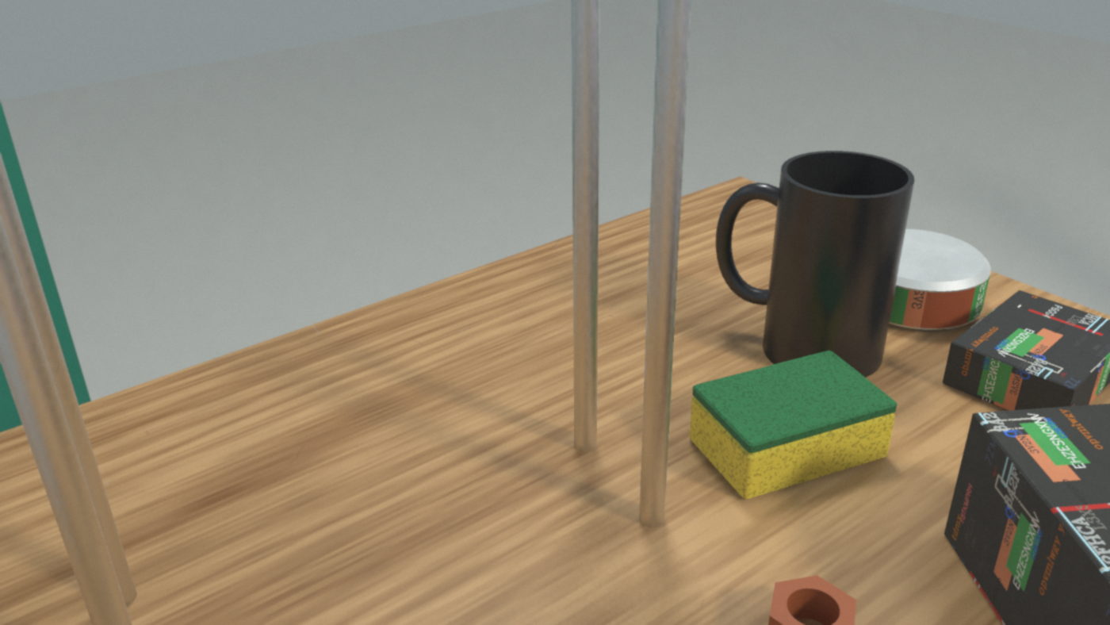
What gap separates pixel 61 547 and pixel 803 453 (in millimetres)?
349

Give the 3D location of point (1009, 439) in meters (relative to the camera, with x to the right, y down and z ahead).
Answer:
(0.184, 0.052, 0.394)

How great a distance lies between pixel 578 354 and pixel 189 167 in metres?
3.208

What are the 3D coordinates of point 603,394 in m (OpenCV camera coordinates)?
(0.028, 0.046, 0.548)

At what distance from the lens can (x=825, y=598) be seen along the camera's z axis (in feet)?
1.290

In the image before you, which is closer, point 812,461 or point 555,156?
point 812,461

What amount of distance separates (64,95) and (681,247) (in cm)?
417.0

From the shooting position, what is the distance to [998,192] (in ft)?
10.070

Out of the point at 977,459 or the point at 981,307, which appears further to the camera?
the point at 981,307

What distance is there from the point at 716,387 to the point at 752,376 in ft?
0.072

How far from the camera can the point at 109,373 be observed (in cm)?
222.1

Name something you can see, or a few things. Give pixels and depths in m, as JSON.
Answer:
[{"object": "box", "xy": [1031, 355], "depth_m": 0.524}, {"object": "can", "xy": [938, 283], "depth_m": 0.585}]

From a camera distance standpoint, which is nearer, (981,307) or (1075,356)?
(1075,356)

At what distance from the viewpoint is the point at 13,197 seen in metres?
0.329

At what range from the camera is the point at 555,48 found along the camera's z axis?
4.711 m

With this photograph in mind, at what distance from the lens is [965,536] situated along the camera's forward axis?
0.424 metres

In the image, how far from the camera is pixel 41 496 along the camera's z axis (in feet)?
1.568

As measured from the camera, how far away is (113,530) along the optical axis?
0.399m
